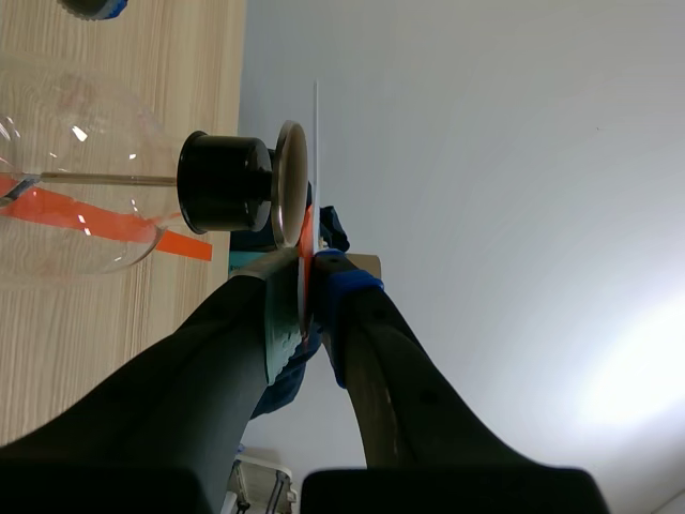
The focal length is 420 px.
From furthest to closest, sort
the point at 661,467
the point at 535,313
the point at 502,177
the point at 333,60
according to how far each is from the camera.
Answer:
the point at 661,467, the point at 535,313, the point at 502,177, the point at 333,60

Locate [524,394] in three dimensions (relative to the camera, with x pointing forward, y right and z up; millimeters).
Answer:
(1549, 656, -522)

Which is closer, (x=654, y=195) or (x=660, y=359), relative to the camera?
(x=654, y=195)

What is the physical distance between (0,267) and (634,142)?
3.984 feet

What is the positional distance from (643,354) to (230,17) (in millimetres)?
1552

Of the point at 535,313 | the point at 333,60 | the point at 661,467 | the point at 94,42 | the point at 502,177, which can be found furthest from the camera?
the point at 661,467

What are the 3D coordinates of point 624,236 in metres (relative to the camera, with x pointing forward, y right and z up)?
(1.140, 0.759, 0.051)

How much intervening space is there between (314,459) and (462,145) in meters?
1.573

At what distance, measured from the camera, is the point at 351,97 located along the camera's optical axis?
0.986 metres

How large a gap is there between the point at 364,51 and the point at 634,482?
217.5 centimetres

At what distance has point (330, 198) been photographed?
3.687ft

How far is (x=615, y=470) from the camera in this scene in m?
1.830

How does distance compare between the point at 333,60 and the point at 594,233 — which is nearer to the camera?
the point at 333,60

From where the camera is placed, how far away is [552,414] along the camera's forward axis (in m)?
1.616

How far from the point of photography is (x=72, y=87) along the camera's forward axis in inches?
10.06

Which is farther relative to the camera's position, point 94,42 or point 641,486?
point 641,486

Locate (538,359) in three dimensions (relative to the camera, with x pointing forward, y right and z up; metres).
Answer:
(1.427, 0.652, -0.359)

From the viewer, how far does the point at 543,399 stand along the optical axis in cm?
156.3

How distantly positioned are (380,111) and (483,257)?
509 millimetres

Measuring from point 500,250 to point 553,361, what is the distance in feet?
1.737

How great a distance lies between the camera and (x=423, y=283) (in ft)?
4.151

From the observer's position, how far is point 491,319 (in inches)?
52.48

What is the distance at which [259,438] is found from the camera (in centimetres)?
183.9
